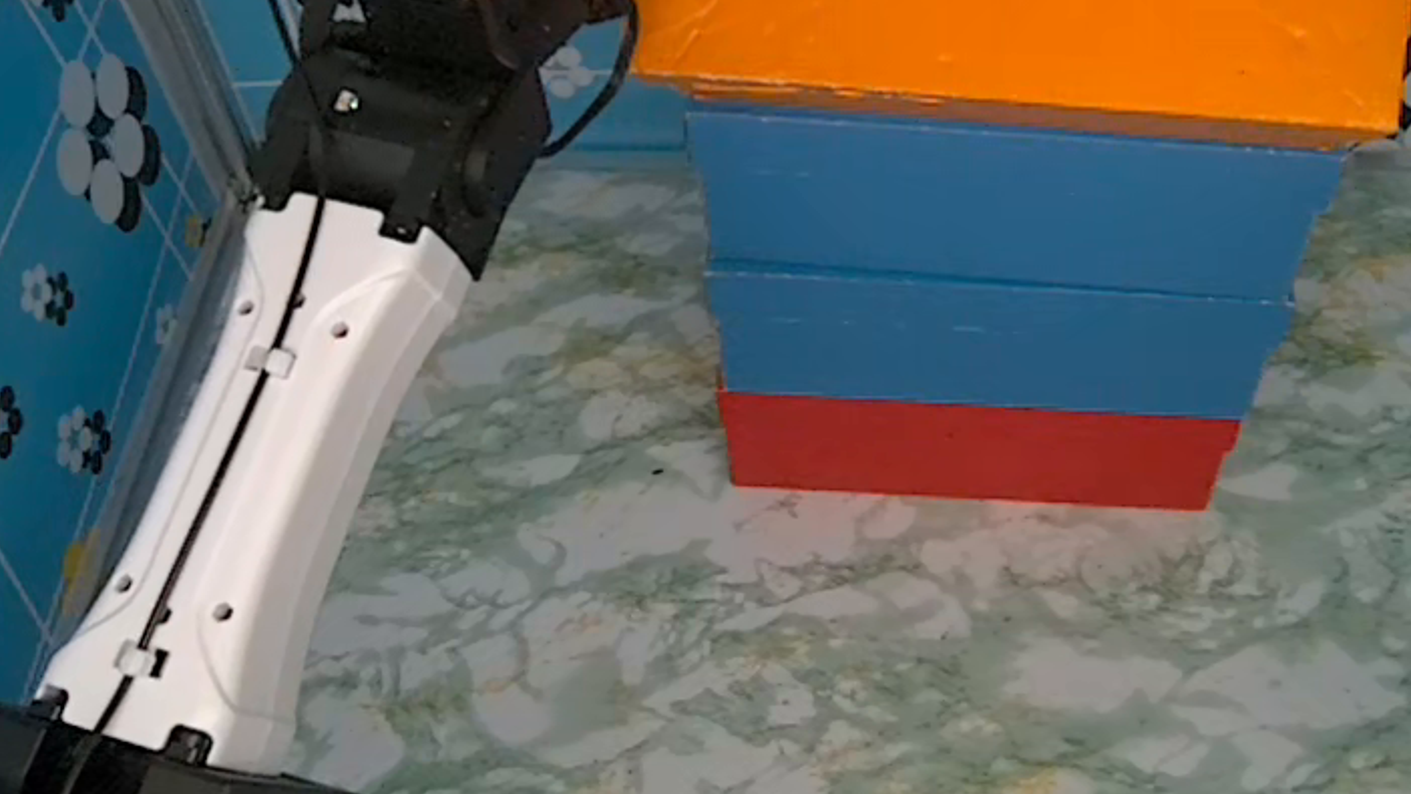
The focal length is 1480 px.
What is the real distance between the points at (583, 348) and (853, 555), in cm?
26.9
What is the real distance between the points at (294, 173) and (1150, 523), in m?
0.68
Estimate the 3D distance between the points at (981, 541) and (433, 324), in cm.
56.8
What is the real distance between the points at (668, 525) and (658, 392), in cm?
10.9
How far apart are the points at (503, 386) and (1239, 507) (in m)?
0.54
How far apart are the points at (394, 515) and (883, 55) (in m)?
0.56
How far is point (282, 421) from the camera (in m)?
0.47
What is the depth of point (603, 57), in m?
0.67
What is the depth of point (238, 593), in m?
0.45
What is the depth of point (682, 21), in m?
0.66
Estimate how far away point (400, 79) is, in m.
0.51
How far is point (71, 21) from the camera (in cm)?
102.9
